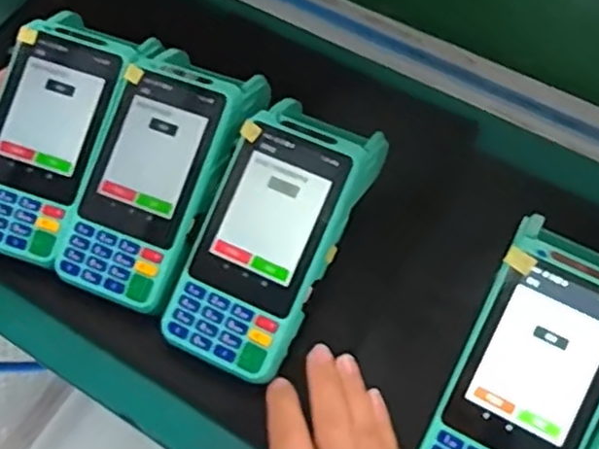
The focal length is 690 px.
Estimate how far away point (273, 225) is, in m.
0.379
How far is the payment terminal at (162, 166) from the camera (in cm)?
43.2
